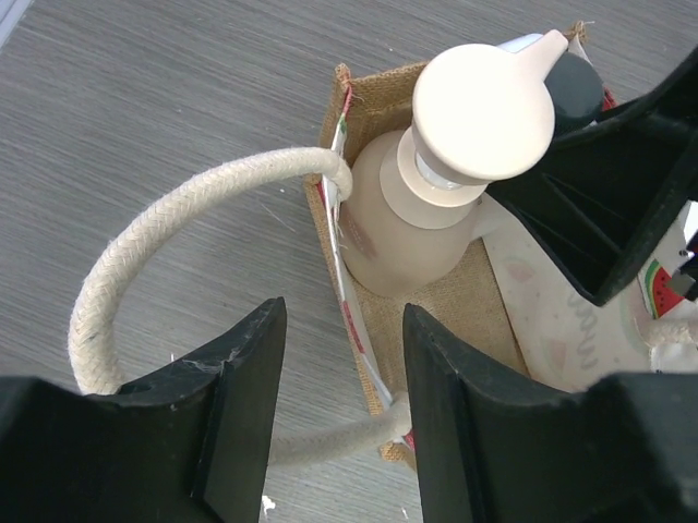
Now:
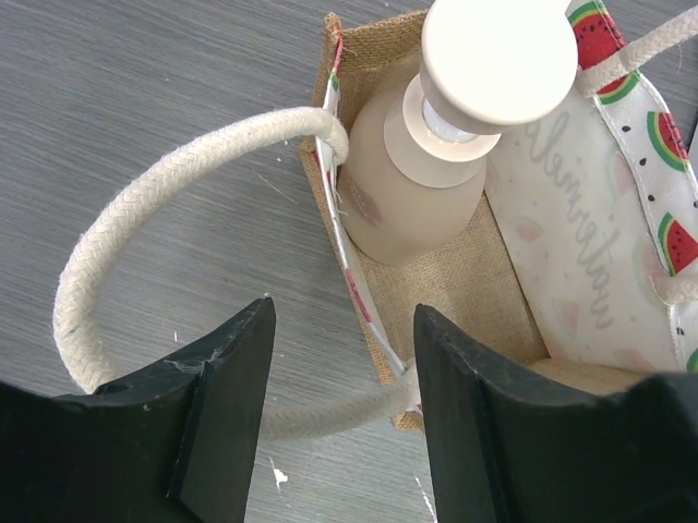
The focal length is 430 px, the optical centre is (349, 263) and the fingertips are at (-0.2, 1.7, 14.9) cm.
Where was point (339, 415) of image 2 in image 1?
[336, 441]
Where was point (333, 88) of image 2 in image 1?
[341, 131]
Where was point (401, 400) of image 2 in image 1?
[390, 430]
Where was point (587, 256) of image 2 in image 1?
[576, 298]
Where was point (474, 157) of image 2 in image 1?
[462, 203]
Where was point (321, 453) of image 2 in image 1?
[309, 481]
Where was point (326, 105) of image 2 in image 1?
[334, 146]
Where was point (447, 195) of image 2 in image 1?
[437, 236]
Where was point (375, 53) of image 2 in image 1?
[380, 99]
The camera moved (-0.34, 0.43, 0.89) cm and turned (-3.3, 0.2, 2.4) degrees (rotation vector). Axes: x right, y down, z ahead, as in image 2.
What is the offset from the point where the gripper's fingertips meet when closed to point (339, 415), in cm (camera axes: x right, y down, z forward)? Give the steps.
Same point in image 1: (336, 441)
Lens distortion: small
With the camera's turn undone = (336, 441) rotated by (3.3, -0.2, -2.4) degrees = (342, 413)
Parallax in x = 342 − 339 = 3 px, too small to triangulate
Depth by eye ≈ 14.3 cm
Right of the camera = (x − centre x) × depth / focal length = (339 − 349) × 14.3 / 430 = -0.3 cm
Down from the camera = (y − centre y) × depth / focal length = (415 − 263) × 14.3 / 430 = 5.1 cm
Offset = (right, down, depth) − fingertips = (-0.3, 5.1, 14.3) − (-0.2, 1.7, 14.9) = (-0.1, 3.4, -0.6) cm
Between the fingers? maybe
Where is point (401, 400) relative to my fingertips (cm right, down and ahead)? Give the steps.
Same point in image 1: (390, 430)
Lens distortion: small
With the camera's turn undone = (390, 430) rotated by (3.3, -0.2, -2.4) degrees = (394, 400)
Parallax in x = 394 − 401 = -7 px, too small to triangulate
Depth by eye ≈ 15.4 cm
Right of the camera = (x − centre x) × depth / focal length = (401 − 349) × 15.4 / 430 = 1.9 cm
Down from the camera = (y − centre y) × depth / focal length = (400 − 263) × 15.4 / 430 = 4.9 cm
Offset = (right, down, depth) − fingertips = (1.9, 4.9, 15.4) − (-0.2, 1.7, 14.9) = (2.1, 3.2, 0.5) cm
Between the fingers? no
